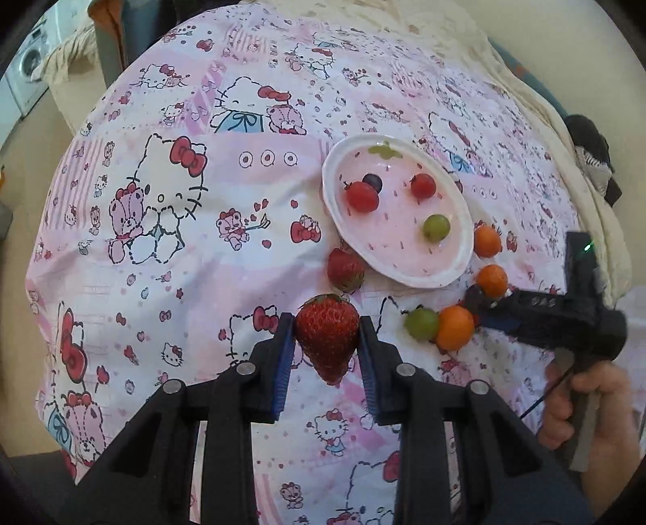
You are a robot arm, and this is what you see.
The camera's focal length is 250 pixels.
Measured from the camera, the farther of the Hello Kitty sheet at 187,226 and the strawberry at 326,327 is the Hello Kitty sheet.
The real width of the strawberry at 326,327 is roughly 3 centimeters.
